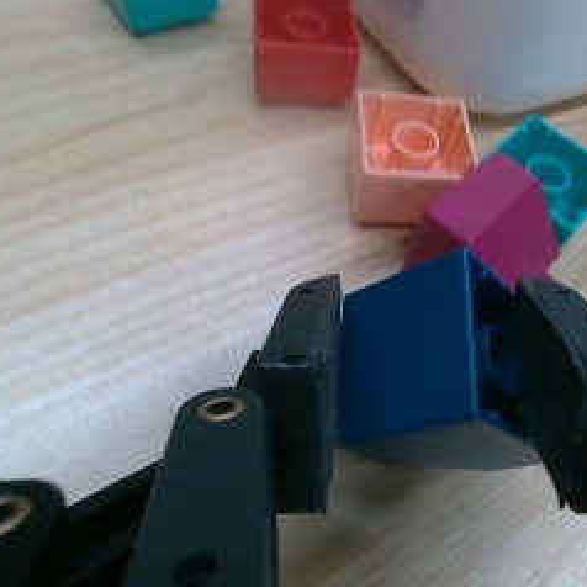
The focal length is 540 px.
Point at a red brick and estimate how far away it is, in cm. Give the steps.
Position in the image: (307, 45)
Edges: (255, 50), (358, 50)
Size in pixels = 358 - 255 = 103 px
Actual size ≈ 3.0 cm
Depth = focal length × actual size / size in pixels = 540 × 3.0 / 103 = 15.7 cm
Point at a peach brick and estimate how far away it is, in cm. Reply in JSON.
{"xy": [413, 156], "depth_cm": 14.2}
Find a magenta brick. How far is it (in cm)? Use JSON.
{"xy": [494, 218], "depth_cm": 12.3}
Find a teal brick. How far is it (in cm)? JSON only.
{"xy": [561, 176], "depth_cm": 15.2}
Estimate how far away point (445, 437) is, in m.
0.08
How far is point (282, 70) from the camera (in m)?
0.16
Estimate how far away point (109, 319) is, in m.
0.13
